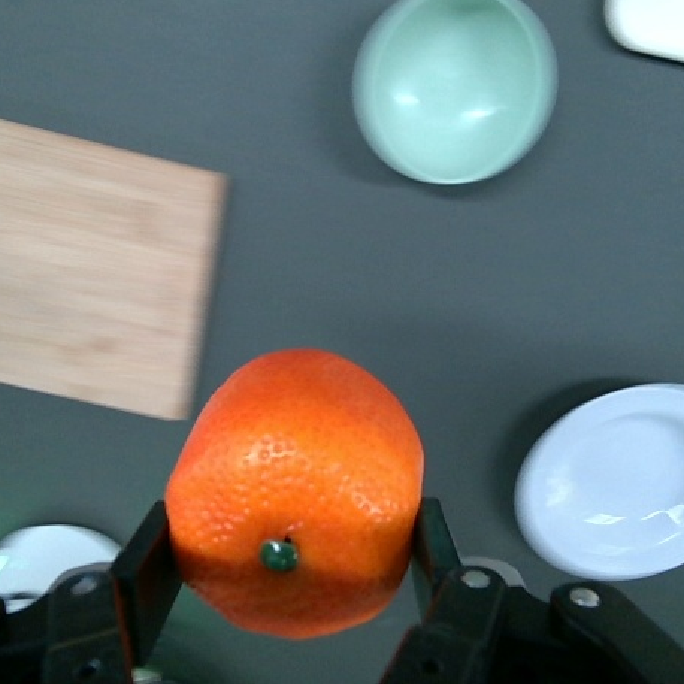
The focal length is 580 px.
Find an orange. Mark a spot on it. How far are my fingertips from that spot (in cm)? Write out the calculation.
Where the fingertips would meet: pixel (298, 550), depth ≈ 16.4 cm
Orange: pixel (294, 486), depth ≈ 13.0 cm
Forward = object depth − fingertip depth = 13.0 − 16.4 = -3.4 cm
Right of the fingertips ≈ 0.1 cm
Down from the fingertips ≈ -2.8 cm
Straight-line distance = √(forward² + right² + down²) = √((-3.4)² + 0.1² + (-2.8)²) = 4.4 cm
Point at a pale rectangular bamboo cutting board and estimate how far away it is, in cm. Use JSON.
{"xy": [26, 257], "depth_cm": 50.7}
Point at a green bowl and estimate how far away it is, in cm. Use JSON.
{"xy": [454, 75], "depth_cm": 45.5}
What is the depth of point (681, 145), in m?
0.476
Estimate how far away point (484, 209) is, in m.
0.498
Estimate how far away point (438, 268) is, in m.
0.517
